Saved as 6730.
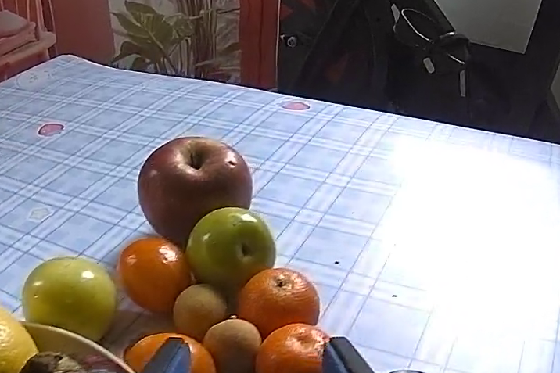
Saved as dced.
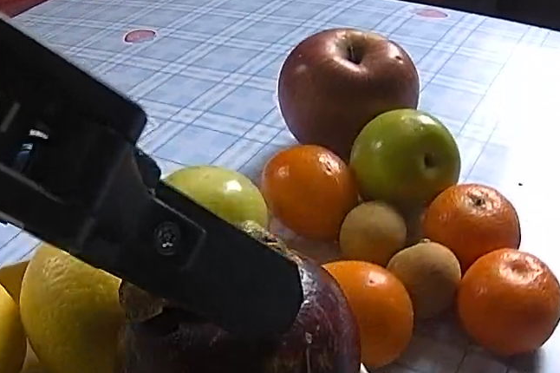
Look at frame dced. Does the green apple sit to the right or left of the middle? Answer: Right.
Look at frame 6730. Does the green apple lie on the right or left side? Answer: Left.
